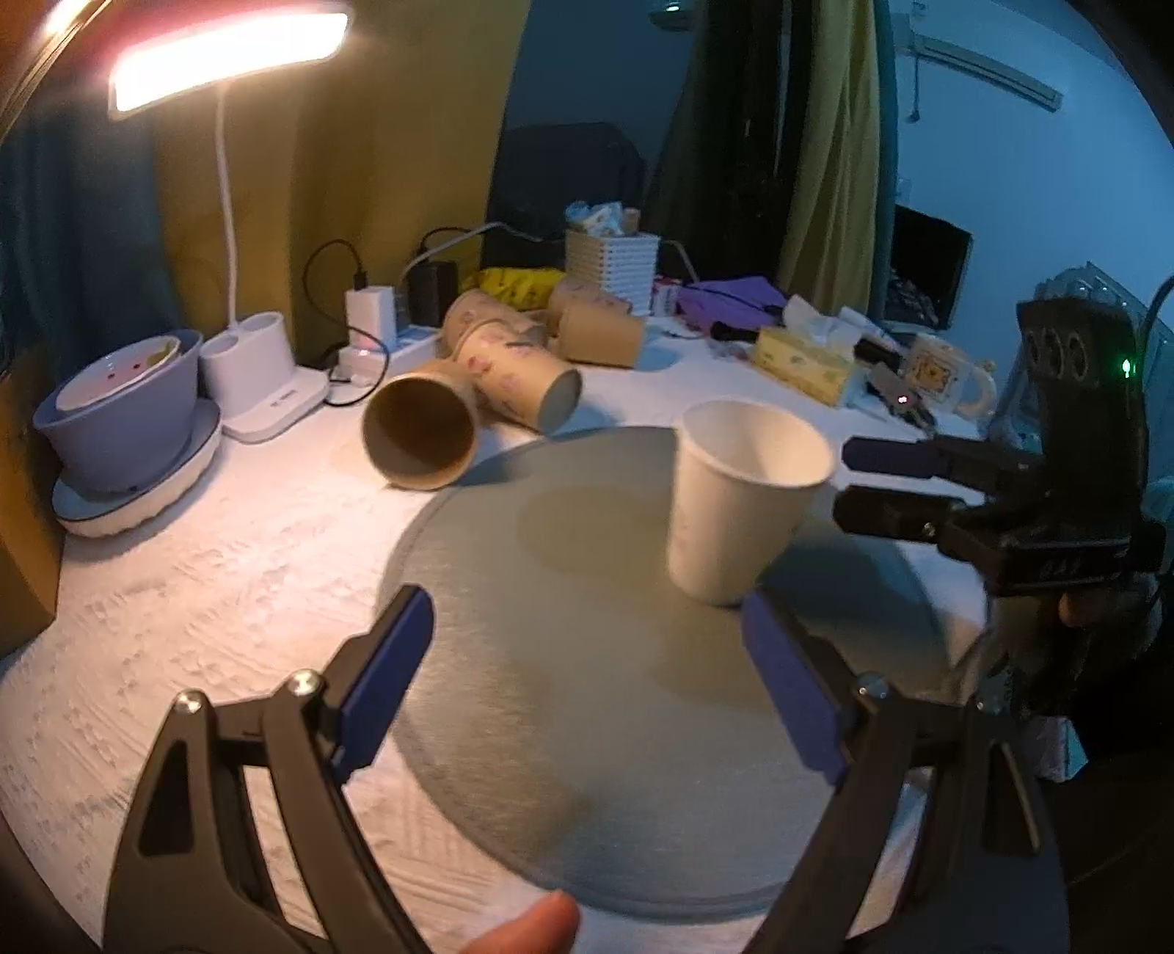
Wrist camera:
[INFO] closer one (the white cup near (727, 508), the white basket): The white cup
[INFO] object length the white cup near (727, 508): 0.100 meters
